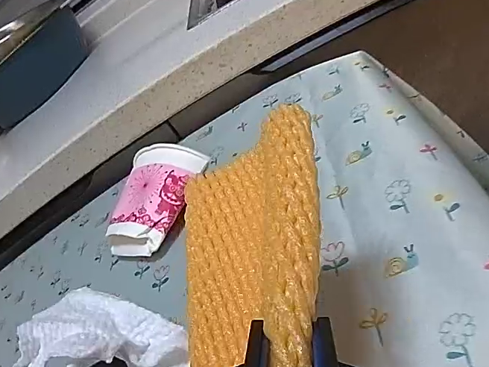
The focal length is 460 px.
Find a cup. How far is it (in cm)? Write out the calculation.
Pixel: (148, 206)
Edge pixels: (118, 256), (179, 145)
Size in pixels = √((179 - 118)² + (256 - 145)²) = 127 px
Actual size ≈ 10.1 cm
Distance = focal length · actual size / size in pixels = 460 · 10.1 / 127 = 36.6 cm
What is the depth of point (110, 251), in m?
0.387
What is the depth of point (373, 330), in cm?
21.0
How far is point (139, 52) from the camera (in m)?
0.563
